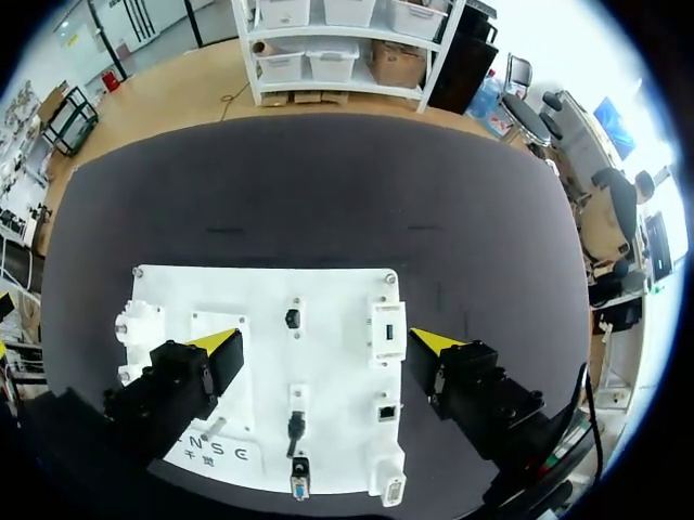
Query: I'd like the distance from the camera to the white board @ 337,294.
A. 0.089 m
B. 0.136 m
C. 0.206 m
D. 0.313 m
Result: C. 0.206 m
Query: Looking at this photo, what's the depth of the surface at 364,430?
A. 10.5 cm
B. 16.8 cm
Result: B. 16.8 cm
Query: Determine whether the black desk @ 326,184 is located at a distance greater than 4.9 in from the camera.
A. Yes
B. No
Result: A. Yes
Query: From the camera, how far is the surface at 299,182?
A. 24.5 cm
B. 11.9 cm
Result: A. 24.5 cm
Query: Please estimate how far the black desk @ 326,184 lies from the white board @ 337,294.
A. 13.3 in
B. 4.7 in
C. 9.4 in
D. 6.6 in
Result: B. 4.7 in
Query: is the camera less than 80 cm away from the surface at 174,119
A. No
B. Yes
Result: A. No
